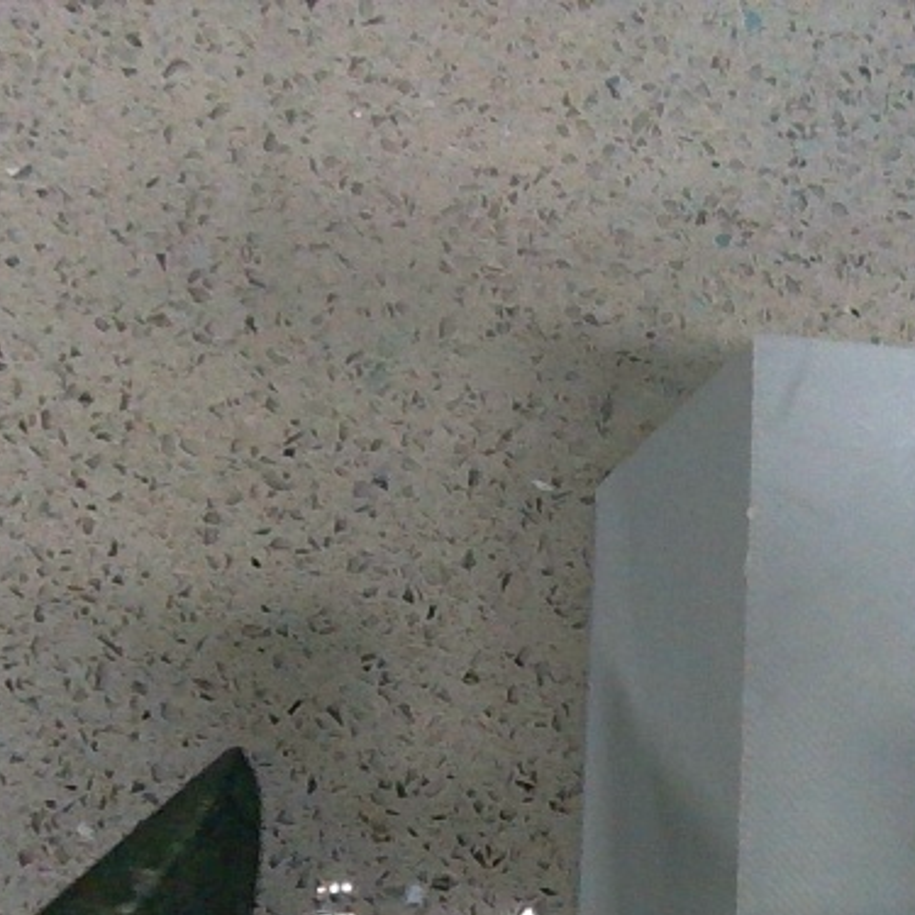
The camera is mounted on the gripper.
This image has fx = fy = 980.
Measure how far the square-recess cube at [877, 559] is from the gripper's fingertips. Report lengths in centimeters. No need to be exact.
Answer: 3 cm.
